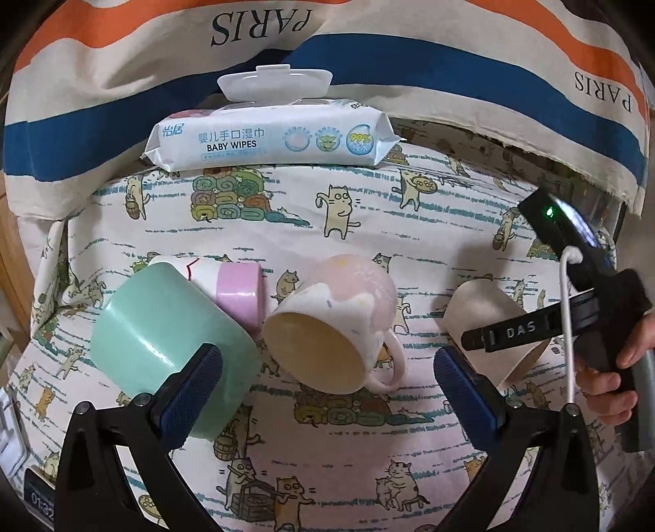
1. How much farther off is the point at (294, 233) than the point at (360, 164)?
The point at (294, 233) is 0.031 m farther back.
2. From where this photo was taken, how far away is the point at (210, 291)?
0.193 m from the camera.
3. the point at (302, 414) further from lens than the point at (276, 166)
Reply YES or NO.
NO
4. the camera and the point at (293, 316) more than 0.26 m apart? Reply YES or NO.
NO
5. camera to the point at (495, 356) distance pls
Around 0.173 m.
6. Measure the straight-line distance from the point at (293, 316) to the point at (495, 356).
About 0.173 m apart.
